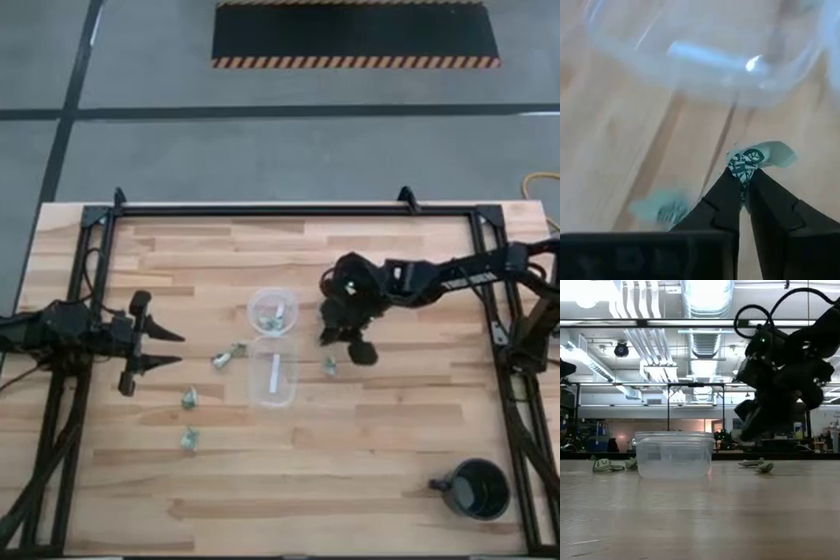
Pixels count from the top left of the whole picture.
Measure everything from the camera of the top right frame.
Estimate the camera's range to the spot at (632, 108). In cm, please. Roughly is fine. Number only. 19
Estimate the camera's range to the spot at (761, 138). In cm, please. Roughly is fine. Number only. 16
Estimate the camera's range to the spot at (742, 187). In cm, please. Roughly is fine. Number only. 9
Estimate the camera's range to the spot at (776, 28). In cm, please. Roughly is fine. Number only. 19
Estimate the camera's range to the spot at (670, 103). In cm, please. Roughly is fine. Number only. 18
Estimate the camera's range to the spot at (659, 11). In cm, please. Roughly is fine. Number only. 22
